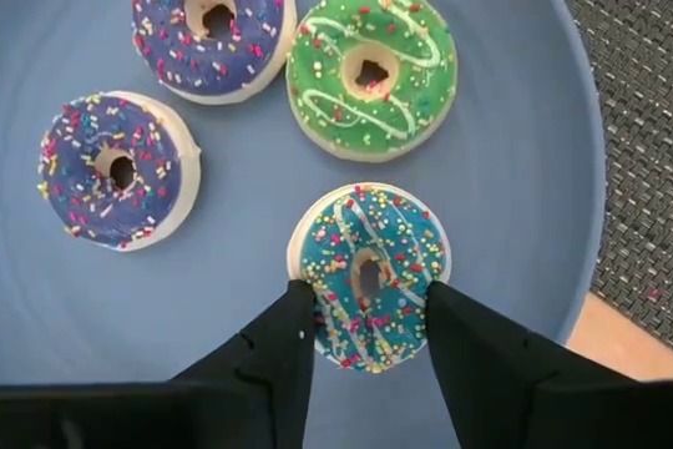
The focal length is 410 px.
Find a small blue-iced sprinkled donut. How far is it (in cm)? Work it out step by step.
Pixel: (121, 150)
Opposite edges: (41, 143), (196, 195)
Apparent size = sqrt((196 - 41)**2 + (195 - 143)**2) = 163 px
Physical size ~ 5.0 cm
Distance from the camera = focal length * physical size / apparent size = 410 * 5.0 / 163 = 12.6 cm
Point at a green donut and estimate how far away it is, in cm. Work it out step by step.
Pixel: (370, 120)
Opposite edges: (287, 81), (456, 81)
Apparent size = 456 - 287 = 169 px
Physical size ~ 4.7 cm
Distance from the camera = focal length * physical size / apparent size = 410 * 4.7 / 169 = 11.4 cm
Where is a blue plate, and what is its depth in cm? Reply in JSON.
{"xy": [60, 311], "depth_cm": 13.5}
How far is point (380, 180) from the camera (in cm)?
12.7
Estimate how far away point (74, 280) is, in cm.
13.7
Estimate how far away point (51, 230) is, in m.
0.137
